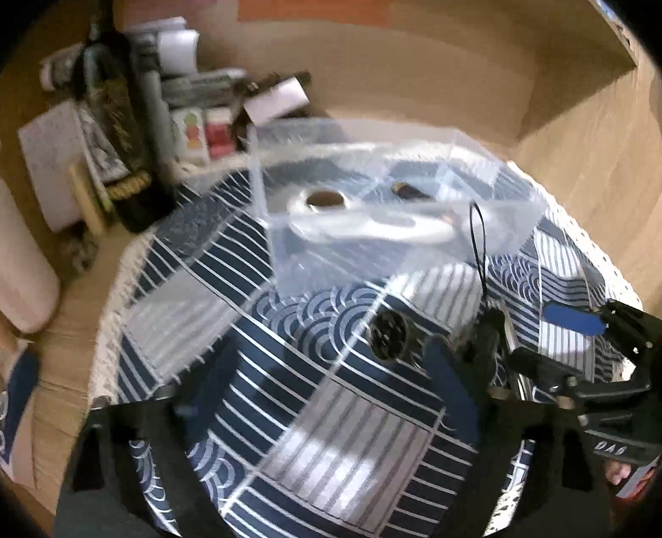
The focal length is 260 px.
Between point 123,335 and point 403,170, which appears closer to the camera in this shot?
point 123,335

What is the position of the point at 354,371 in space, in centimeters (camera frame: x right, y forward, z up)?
(1.4, 14.7, -6.2)

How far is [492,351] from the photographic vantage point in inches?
5.49

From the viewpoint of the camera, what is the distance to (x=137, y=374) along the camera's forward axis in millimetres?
121

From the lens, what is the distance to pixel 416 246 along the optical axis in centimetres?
17.3

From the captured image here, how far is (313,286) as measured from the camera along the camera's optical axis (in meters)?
0.18

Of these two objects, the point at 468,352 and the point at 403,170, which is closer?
the point at 468,352

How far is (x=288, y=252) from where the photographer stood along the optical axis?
0.14m

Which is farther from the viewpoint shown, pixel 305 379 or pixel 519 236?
pixel 519 236

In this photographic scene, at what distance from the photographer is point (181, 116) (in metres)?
0.20

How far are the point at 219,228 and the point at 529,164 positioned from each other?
53.8cm

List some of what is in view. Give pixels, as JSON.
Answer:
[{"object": "round metal disc", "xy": [327, 204]}, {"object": "dark wine bottle", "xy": [117, 110]}]

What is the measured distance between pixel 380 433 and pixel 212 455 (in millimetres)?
94

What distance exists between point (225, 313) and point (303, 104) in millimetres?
252

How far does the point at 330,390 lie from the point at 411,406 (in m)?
0.05

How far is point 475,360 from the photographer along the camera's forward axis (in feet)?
0.46

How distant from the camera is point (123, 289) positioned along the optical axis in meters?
0.17

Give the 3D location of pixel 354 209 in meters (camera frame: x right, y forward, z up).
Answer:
(0.012, 0.130, 0.030)
